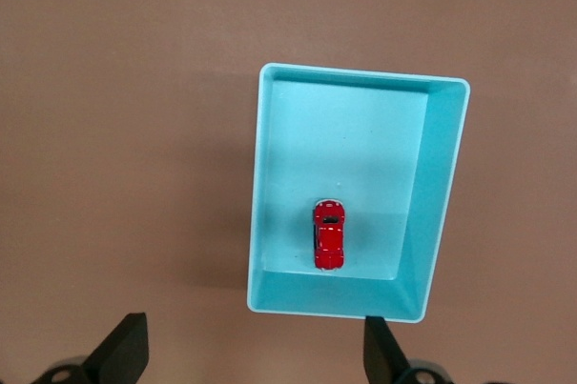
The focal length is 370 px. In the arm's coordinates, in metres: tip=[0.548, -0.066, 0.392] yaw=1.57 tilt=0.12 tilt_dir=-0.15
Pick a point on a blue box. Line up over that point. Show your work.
Blue box: pixel (362, 139)
Spot straight below the gripper: (278, 169)
Error right in the image ≈ 0.123 m
Error up in the image ≈ 0.043 m
Image right, in the arm's axes = (cos(yaw), sin(yaw)) = (cos(1.57), sin(1.57)) = (0.001, 1.000)
Image up, in the arm's axes = (-sin(yaw), cos(yaw)) = (-1.000, 0.001)
Move = error right × image right + error up × image up = 0.123 × (0.001, 1.000) + 0.043 × (-1.000, 0.001) = (-0.043, 0.123) m
Target = tip + move = (0.548, -0.066) + (-0.043, 0.123) = (0.505, 0.057) m
Distance to move = √((-0.043)² + 0.123²) = 0.130 m
Lined up before moving (within 0.02 m)? 0.130 ≥ 0.02, so no
